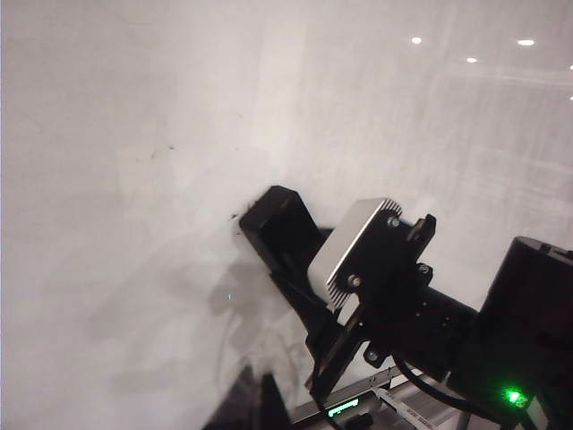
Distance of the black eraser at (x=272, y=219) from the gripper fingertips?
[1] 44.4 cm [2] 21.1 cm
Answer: 2
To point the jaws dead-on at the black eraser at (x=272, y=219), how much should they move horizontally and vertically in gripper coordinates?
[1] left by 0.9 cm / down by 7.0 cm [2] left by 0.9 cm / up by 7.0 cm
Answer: 1
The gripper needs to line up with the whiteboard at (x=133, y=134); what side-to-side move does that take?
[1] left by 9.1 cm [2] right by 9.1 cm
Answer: 1
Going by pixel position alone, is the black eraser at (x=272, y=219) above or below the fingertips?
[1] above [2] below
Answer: 1
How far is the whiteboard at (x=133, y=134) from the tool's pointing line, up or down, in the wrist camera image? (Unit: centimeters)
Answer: up by 0.1 cm
